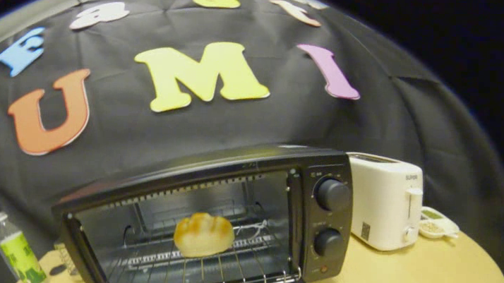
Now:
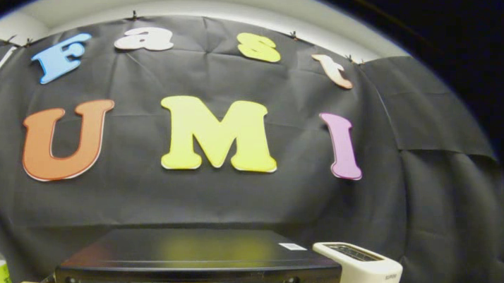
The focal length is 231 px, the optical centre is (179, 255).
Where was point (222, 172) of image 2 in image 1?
[214, 105]
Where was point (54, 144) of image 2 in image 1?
[43, 119]
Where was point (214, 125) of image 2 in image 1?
[194, 66]
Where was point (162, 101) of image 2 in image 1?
[136, 58]
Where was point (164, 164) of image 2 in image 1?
[154, 108]
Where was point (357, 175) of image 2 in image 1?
[355, 95]
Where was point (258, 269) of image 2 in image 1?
[251, 161]
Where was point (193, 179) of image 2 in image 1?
[187, 116]
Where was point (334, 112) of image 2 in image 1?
[311, 44]
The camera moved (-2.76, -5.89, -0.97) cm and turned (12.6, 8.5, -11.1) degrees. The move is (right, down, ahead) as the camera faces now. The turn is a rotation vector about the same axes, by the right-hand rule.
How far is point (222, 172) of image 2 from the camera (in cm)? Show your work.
In image 1: (214, 105)
Lens distortion: too large to triangulate
Estimated depth: about 59.9 cm
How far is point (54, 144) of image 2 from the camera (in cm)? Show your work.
In image 1: (43, 119)
Lens distortion: too large to triangulate
Estimated depth: about 54.6 cm
